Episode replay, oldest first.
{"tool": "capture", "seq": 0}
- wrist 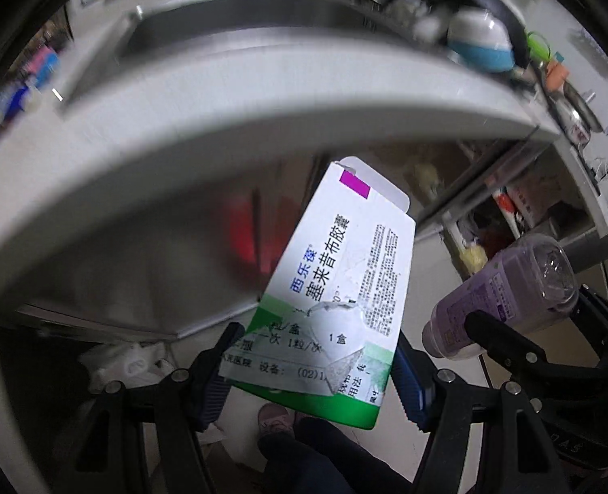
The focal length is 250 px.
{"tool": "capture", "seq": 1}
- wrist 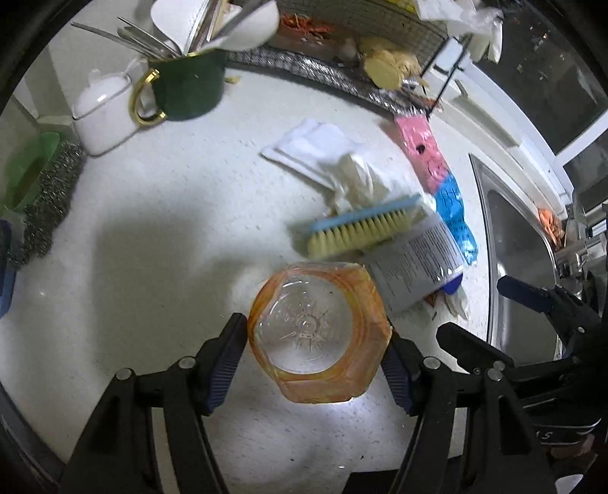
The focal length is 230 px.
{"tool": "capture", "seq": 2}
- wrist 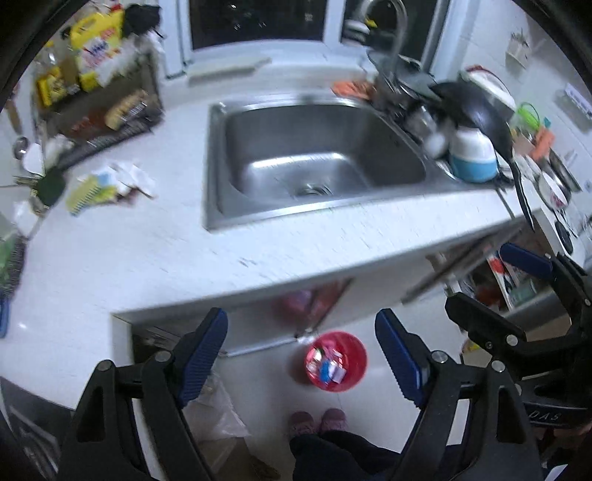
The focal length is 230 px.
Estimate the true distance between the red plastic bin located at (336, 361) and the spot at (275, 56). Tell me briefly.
About 102.3 centimetres apart.
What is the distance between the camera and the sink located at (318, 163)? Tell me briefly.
It's roughly 59.6 centimetres from the lens.
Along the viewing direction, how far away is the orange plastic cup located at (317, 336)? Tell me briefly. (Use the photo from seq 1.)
Around 8.2 centimetres.
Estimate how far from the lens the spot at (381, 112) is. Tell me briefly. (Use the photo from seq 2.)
47.2 centimetres.
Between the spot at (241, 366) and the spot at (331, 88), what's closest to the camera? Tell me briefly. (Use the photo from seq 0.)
The spot at (241, 366) is nearer.
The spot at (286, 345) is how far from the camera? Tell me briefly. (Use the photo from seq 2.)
It's about 83.9 centimetres away.
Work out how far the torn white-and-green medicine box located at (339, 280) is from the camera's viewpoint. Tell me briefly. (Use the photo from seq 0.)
It's roughly 8.6 centimetres from the lens.
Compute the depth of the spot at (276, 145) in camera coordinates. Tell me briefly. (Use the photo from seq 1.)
Somewhere near 20.4 centimetres.
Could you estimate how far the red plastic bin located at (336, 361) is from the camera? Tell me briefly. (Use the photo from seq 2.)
Around 75.3 centimetres.
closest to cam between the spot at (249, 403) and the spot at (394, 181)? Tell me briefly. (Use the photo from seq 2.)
The spot at (394, 181) sits closer.
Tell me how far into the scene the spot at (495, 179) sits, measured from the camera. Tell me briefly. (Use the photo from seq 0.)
I'd estimate 55.6 centimetres.
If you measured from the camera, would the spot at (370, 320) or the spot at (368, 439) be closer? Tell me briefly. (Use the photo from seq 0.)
It looks like the spot at (370, 320) is nearer.
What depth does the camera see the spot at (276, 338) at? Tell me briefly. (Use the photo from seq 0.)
7.3 centimetres or so.
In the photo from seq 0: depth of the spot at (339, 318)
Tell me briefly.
It's roughly 8.0 centimetres from the lens.
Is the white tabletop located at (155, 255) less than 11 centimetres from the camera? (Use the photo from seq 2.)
no
